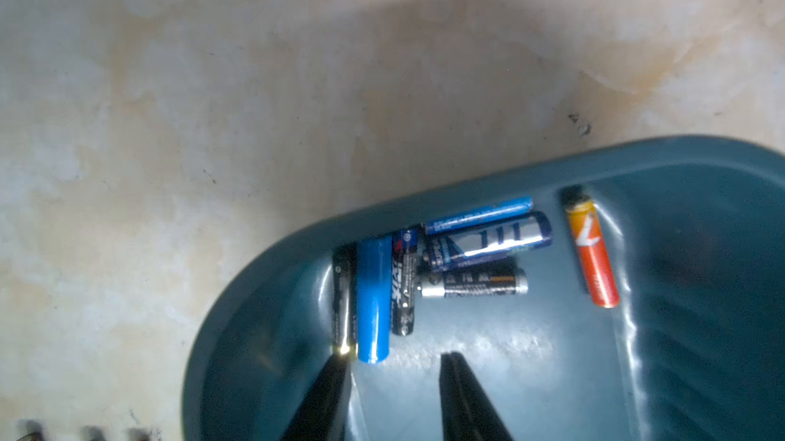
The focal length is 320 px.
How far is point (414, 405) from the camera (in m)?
0.144
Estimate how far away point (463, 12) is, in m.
0.125
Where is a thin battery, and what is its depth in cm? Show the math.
Location: (460, 249)
Endpoints: (426, 256), (551, 228)
Size in pixels = sqrt((551 - 426)**2 + (256 - 228)**2) = 128 px
True size ~ 4.7 cm
Distance = focal length * true size / size in pixels = 320 * 4.7 / 128 = 11.8 cm
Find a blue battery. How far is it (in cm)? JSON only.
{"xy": [374, 249], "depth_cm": 12.1}
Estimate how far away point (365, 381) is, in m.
0.143
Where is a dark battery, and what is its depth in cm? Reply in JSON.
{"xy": [406, 261], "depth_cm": 12.2}
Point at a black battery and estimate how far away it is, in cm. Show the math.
Location: (495, 278)
Endpoints: (419, 281), (526, 276)
Size in pixels = sqrt((526 - 419)**2 + (281 - 276)**2) = 107 px
True size ~ 4.3 cm
Distance = focal length * true size / size in pixels = 320 * 4.3 / 107 = 12.9 cm
